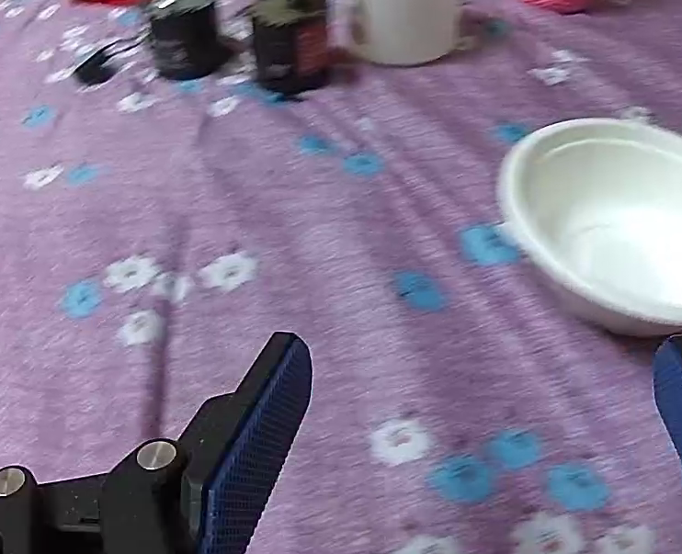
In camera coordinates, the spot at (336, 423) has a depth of 0.212 meters.
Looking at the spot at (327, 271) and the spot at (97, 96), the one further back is the spot at (97, 96).
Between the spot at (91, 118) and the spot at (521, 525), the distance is 0.361 meters.
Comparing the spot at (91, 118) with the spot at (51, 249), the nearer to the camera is the spot at (51, 249).
